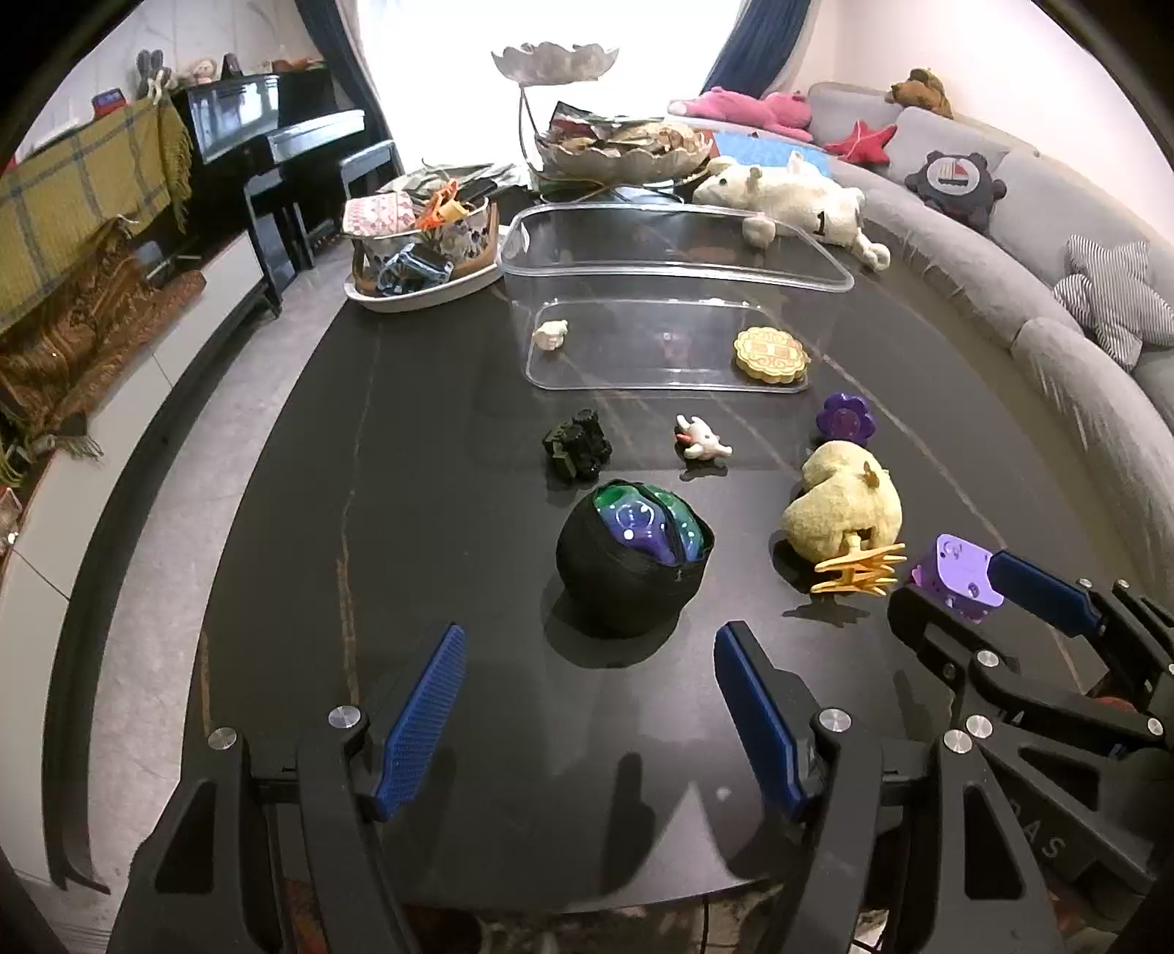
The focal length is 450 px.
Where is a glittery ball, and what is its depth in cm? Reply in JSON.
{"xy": [632, 558], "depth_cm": 16.3}
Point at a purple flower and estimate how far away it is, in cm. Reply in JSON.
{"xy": [847, 418], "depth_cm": 25.2}
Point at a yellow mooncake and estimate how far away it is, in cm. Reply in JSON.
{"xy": [772, 355], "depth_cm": 28.0}
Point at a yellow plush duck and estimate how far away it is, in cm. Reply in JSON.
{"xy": [844, 506], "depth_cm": 18.8}
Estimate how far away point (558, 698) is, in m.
0.187
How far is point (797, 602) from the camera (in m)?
0.208
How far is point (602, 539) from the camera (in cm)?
16.7
